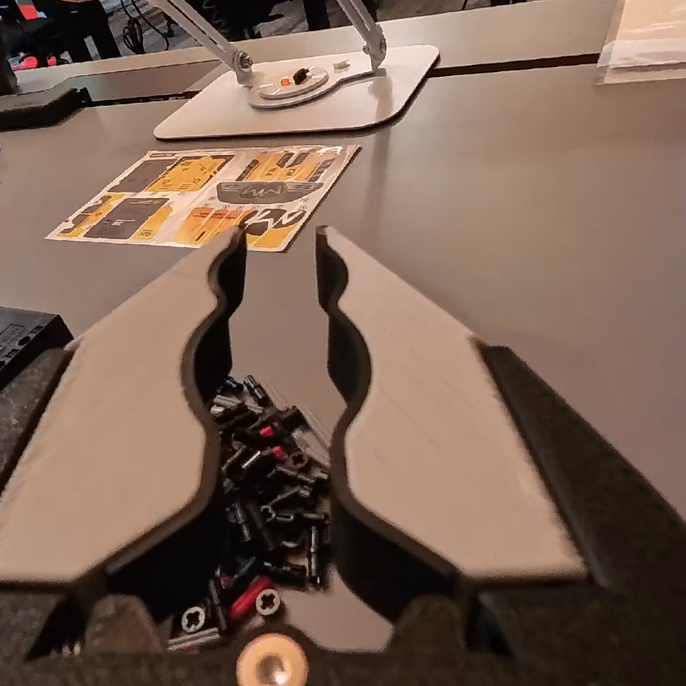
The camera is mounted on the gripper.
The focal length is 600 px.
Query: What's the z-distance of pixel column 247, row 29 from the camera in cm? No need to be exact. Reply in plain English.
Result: The distance between the camera and pixel column 247, row 29 comes out to 203cm.
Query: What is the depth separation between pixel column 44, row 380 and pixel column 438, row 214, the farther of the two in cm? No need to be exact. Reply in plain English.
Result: Measured from the camera, pixel column 438, row 214 sits behind pixel column 44, row 380 by 24cm.
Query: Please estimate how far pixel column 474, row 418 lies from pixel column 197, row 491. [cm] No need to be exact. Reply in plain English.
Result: The distance of pixel column 474, row 418 from pixel column 197, row 491 is about 4cm.
